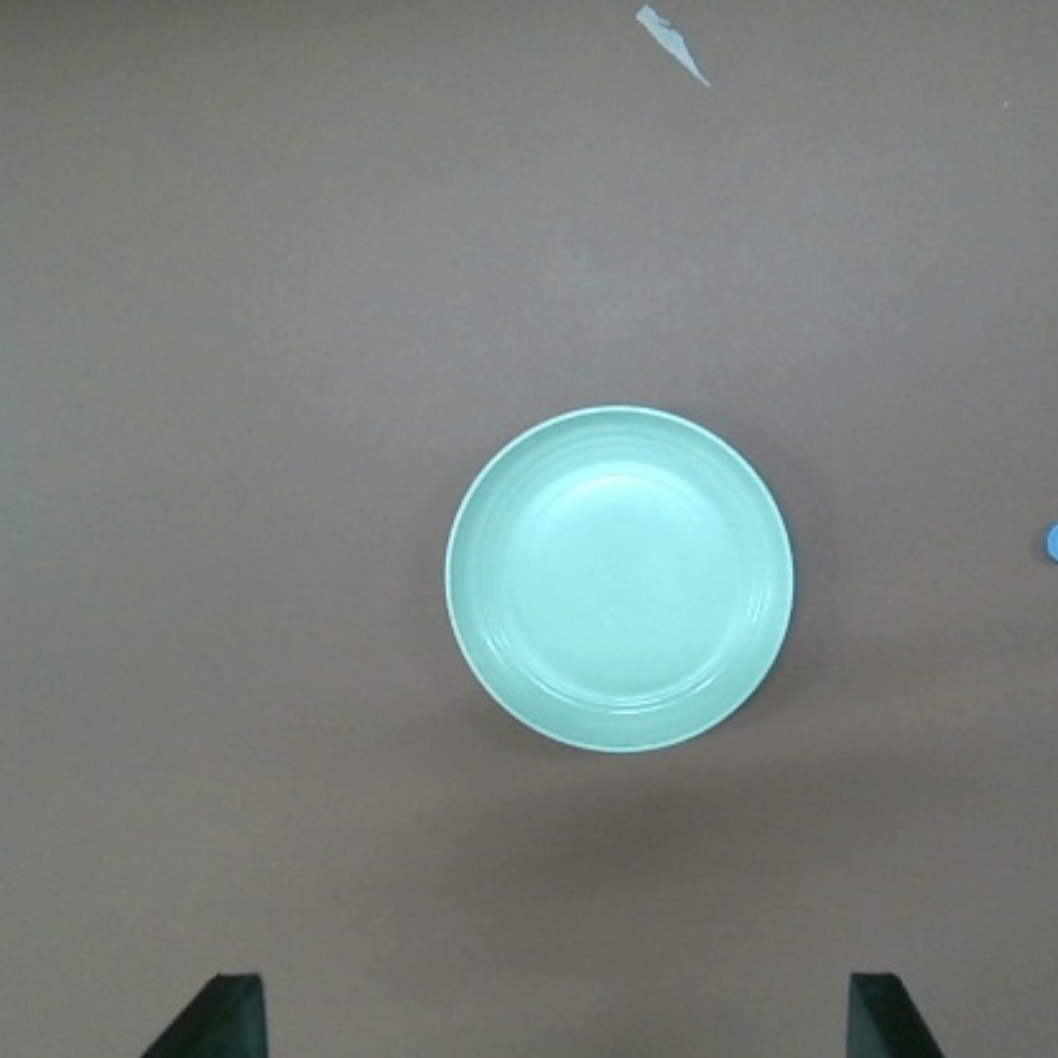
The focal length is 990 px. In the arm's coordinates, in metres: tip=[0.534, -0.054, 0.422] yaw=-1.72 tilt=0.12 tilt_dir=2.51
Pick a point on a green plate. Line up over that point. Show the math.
Green plate: pixel (620, 579)
Spot straight below the gripper: (645, 588)
Offset right in the picture ~ -0.015 m
Offset up in the picture ~ 0.006 m
Picture right, in the arm's axes = (cos(yaw), sin(yaw)) = (cos(-1.72), sin(-1.72)) = (-0.149, -0.989)
Picture up, in the arm's axes = (-sin(yaw), cos(yaw)) = (0.989, -0.149)
Move = offset right * picture right + offset up * picture up = -0.015 * (-0.149, -0.989) + 0.006 * (0.989, -0.149) = (0.008, 0.014) m
New position = tip + move = (0.534, -0.054) + (0.008, 0.014) = (0.542, -0.040) m
Length of the move = sqrt(0.008**2 + 0.014**2) = 0.016 m
Lined up before the move (within 0.02 m)? 0.016 < 0.02, so yes
